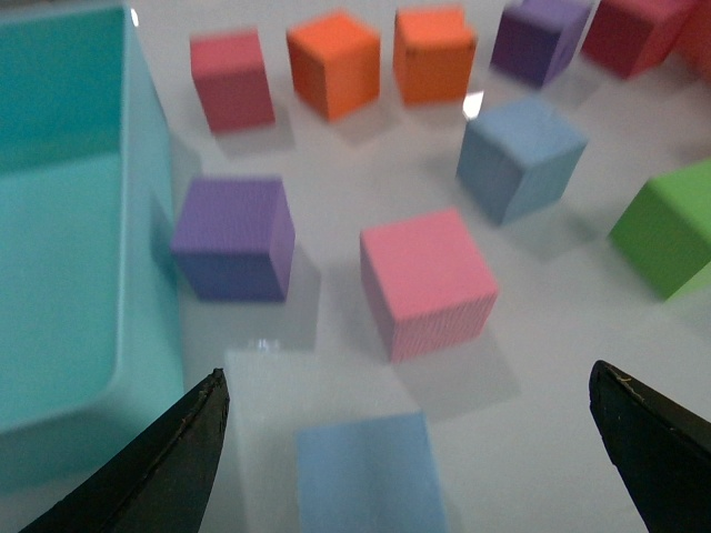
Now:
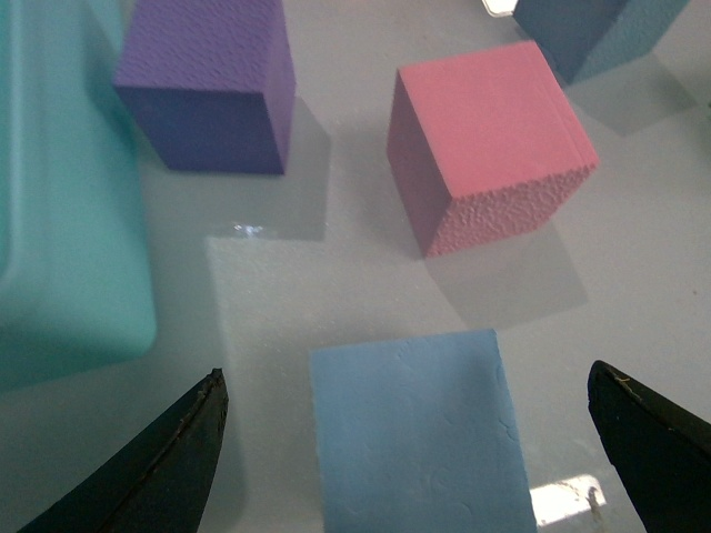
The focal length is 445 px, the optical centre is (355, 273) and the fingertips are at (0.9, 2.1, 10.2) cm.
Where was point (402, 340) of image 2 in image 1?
[361, 421]
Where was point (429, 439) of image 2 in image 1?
[377, 491]
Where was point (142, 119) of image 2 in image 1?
[186, 268]
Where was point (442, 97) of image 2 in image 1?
[390, 250]
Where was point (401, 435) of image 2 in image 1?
[357, 488]
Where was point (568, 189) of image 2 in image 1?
[485, 309]
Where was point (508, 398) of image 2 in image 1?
[433, 460]
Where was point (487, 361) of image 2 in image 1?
[418, 433]
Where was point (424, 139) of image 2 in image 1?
[378, 279]
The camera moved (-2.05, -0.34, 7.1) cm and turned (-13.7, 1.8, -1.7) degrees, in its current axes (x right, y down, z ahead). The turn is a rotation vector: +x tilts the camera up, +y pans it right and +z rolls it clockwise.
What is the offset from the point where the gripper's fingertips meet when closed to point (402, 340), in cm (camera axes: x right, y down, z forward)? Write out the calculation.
Match in image 1: (361, 421)
Lens distortion: small
Corrected for the turn = (361, 421) rotated by (13.7, -1.8, 1.7) degrees = (344, 309)
Disparity in x = 344 - 402 = -58 px
Pixels from centre = 344 - 355 = -11 px
Depth = (focal length * move right - pixels from centre * move ahead) / disparity = (445 * (-2.05) - (-11) * 7.1) / (-58) = (-912.25 - (-78.1)) / (-58) = -834.15 / (-58) = 14.4 cm
Right of the camera = (x - centre x) * depth / focal length = (402 - 355) * 14.4 / 445 = 1.5 cm
Down from the camera = (y - centre y) * depth / focal length = (340 - 273) * 14.4 / 445 = 2.2 cm
Offset = (right, down, depth) - fingertips = (1.5, 2.2, 14.4) - (0.9, 2.1, 10.2) = (0.6, 0.1, 4.2) cm
Between the fingers? no
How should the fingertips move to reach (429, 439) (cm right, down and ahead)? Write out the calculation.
Match in image 1: (377, 491)
Lens distortion: small
Corrected for the turn = (377, 491) rotated by (13.7, -1.8, 1.7) degrees = (357, 371)
Disparity in x = 357 - 429 = -72 px
Pixels from centre = 357 - 355 = 2 px
Depth = (focal length * move right - pixels from centre * move ahead) / disparity = (445 * (-2.05) - 2 * 7.1) / (-72) = (-912.25 - 14.2) / (-72) = -926.45 / (-72) = 12.9 cm
Right of the camera = (x - centre x) * depth / focal length = (429 - 355) * 12.9 / 445 = 2.1 cm
Down from the camera = (y - centre y) * depth / focal length = (439 - 273) * 12.9 / 445 = 4.8 cm
Offset = (right, down, depth) - fingertips = (2.1, 4.8, 12.9) - (0.9, 2.1, 10.2) = (1.2, 2.7, 2.7) cm
Between the fingers? no
